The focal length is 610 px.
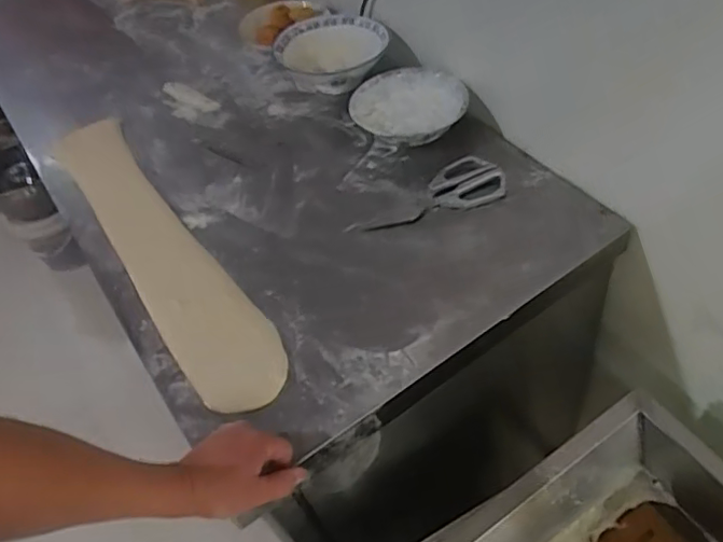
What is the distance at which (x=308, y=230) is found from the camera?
0.854 metres

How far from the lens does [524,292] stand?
733 millimetres

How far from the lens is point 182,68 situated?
1.130 m

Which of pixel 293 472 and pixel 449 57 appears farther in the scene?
pixel 449 57

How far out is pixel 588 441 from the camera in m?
0.699

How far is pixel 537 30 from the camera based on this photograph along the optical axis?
43.65 inches

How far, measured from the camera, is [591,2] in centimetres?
107.4

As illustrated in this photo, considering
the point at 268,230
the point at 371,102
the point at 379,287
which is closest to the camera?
the point at 379,287

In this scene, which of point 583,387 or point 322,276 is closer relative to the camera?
point 322,276

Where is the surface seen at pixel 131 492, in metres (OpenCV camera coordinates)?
(-0.181, 0.178, 0.518)

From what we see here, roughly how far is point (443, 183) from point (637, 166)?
26.72 inches

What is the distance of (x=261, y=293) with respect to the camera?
799 millimetres

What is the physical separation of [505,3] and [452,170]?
0.406 m

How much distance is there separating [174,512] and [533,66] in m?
0.988

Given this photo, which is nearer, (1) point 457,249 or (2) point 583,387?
(1) point 457,249

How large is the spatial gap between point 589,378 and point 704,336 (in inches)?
11.43

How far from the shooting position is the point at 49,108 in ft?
3.961

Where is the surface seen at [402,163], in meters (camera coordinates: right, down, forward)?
(0.062, -0.158, 0.899)

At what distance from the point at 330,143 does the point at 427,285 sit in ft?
1.075

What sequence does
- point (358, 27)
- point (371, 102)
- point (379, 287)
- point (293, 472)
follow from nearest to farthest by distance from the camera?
point (293, 472) → point (379, 287) → point (371, 102) → point (358, 27)

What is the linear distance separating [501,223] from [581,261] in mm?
117

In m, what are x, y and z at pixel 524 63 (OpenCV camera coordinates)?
(0.316, -0.403, 1.156)

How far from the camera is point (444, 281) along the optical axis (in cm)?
75.8
